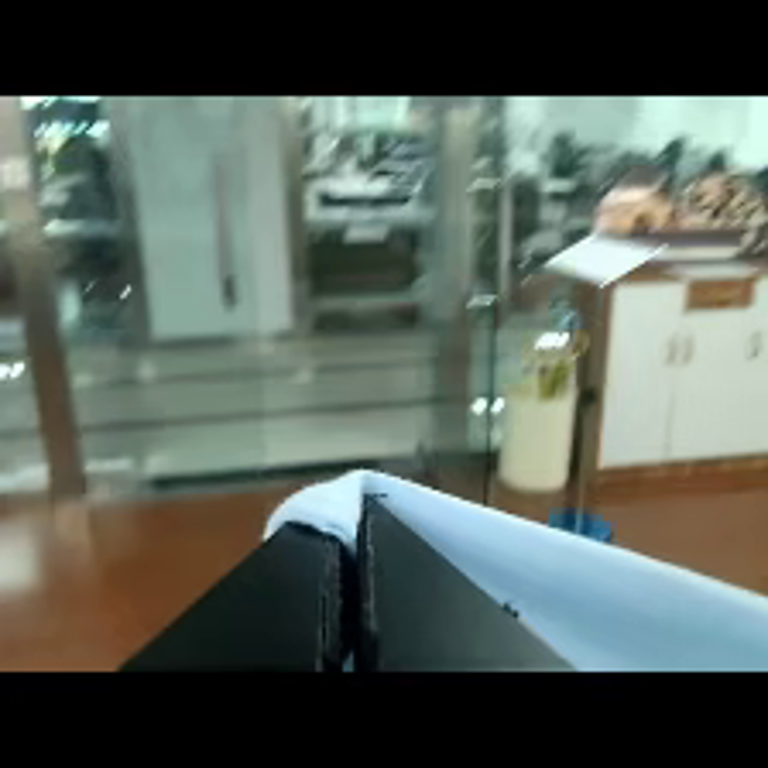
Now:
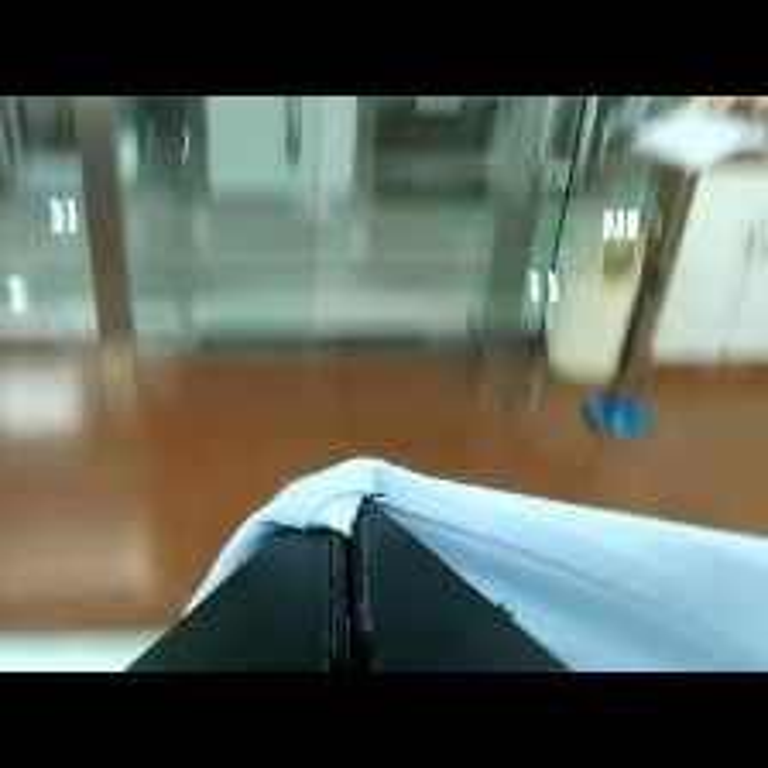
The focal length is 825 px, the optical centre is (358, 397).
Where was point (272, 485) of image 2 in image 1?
hidden
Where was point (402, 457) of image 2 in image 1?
hidden
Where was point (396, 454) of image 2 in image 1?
hidden
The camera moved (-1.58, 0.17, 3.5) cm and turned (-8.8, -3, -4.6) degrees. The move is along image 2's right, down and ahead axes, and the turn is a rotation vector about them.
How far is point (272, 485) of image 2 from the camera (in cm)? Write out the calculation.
Same point in image 1: hidden, so can't triangulate
Estimated depth ≈ 189.0 cm
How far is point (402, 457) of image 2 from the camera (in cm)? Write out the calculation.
Same point in image 1: hidden, so can't triangulate
Estimated depth ≈ 202.4 cm
